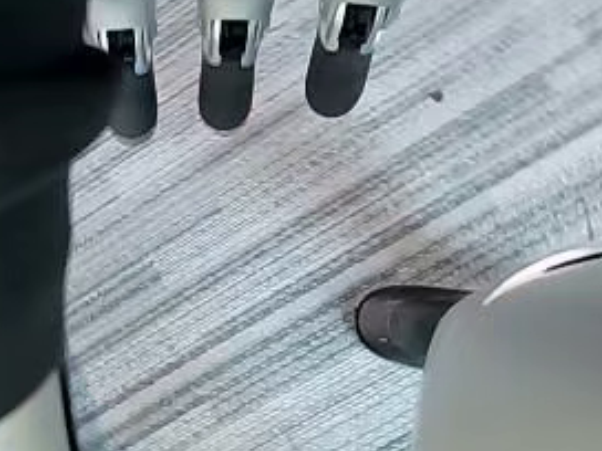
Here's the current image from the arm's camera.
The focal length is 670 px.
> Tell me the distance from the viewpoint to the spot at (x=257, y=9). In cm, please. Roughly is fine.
Around 16 centimetres
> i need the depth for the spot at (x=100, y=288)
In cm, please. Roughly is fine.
Around 62 centimetres
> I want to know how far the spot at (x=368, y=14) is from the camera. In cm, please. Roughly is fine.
Around 15 centimetres
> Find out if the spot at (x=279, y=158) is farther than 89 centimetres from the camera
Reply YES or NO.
NO
